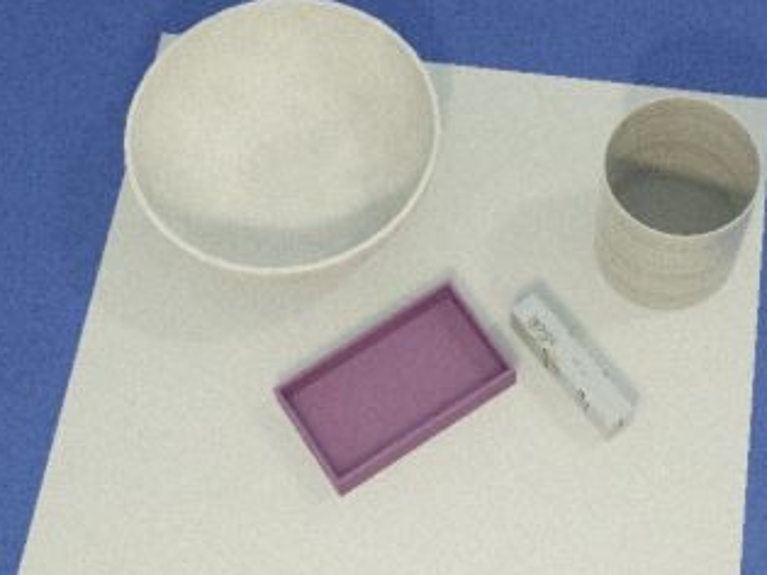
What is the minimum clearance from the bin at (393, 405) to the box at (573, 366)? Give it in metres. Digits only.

0.015

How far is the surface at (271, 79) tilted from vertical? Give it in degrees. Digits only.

41

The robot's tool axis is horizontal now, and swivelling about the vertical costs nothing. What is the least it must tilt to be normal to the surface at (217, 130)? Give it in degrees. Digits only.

48

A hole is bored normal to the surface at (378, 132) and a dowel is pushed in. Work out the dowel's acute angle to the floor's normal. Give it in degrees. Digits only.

40

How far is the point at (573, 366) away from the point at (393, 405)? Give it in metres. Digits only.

0.093

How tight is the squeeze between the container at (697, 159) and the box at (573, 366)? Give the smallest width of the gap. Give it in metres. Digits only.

0.039

